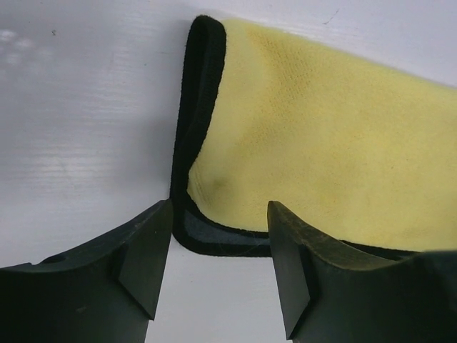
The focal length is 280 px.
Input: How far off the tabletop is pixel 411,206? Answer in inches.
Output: 0.0
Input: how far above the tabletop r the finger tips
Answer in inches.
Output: 1.5
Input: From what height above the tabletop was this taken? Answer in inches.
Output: 6.7
